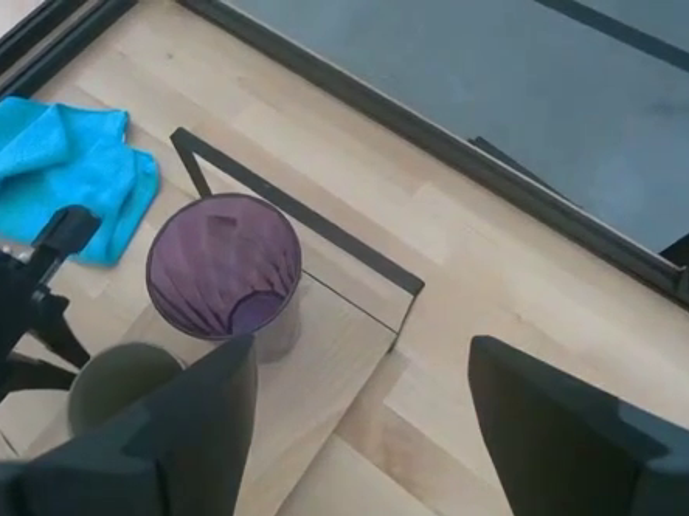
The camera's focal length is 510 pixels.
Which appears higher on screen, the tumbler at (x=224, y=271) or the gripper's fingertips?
the tumbler at (x=224, y=271)

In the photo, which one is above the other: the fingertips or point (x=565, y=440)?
the fingertips

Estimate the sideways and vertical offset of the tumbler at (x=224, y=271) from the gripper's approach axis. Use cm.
9.0 cm left; 7.5 cm down

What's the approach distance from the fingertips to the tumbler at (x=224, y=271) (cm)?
26.9 cm

